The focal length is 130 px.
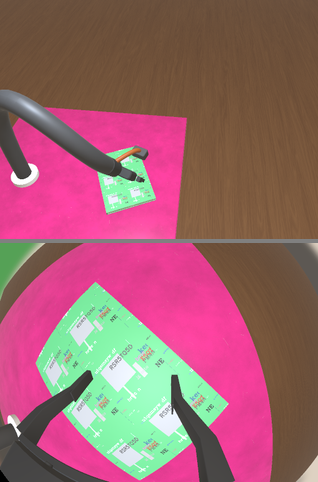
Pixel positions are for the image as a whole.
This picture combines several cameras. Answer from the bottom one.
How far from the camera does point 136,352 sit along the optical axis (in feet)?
0.43

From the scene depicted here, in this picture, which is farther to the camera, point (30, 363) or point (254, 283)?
point (254, 283)

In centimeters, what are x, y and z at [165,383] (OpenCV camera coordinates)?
(0.6, 2.2, 12.9)

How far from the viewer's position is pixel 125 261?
15.2 cm

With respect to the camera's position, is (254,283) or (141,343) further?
(254,283)

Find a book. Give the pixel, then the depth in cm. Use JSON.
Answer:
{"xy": [123, 384], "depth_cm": 13.0}

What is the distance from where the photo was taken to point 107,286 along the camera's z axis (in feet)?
0.49

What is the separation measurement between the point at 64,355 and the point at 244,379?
238 mm

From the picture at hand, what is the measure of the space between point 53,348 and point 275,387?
66.24 inches

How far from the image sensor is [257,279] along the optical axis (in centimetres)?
103.1

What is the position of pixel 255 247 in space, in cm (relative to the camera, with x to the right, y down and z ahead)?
(166.6, -204.2, 106.6)

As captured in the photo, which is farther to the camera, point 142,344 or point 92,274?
point 92,274

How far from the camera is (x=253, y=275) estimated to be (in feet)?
3.40

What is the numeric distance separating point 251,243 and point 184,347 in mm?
2820

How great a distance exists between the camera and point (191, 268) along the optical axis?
14.7 centimetres

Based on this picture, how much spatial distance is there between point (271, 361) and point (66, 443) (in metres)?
1.60

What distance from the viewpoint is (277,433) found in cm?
91.3

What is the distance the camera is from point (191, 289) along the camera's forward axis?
5.70 inches
